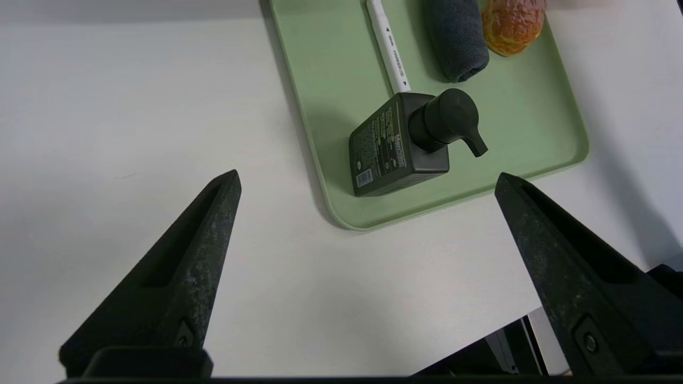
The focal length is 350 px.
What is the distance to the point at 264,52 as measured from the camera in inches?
12.89

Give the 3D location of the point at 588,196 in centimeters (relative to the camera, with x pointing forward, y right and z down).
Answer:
(45.0, 32.6, 0.2)

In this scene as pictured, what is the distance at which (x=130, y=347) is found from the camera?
0.061m

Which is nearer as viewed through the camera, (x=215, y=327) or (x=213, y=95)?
(x=215, y=327)

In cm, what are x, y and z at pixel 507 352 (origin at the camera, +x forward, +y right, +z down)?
(49.0, 23.9, 22.7)

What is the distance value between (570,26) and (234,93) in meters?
0.509

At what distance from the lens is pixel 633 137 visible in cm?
51.0

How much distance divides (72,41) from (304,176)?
0.214 m

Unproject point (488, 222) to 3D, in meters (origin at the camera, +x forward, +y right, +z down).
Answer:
(0.384, 0.165, 0.031)

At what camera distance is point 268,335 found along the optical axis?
28.1 cm

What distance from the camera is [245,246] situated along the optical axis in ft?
0.946

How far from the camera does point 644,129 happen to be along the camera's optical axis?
0.524 m

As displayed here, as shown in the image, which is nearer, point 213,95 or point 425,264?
point 213,95

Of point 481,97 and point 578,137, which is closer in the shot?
point 481,97

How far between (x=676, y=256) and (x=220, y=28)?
2.185 ft

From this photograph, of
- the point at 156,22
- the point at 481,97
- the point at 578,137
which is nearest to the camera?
the point at 156,22

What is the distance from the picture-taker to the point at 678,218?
509 millimetres

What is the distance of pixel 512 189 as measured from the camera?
11.3cm

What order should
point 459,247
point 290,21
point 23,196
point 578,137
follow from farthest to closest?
1. point 578,137
2. point 459,247
3. point 290,21
4. point 23,196

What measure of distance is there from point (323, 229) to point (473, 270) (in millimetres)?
171

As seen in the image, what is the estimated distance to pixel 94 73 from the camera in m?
0.272

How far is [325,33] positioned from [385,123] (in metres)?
0.150

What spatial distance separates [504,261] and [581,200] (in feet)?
0.521
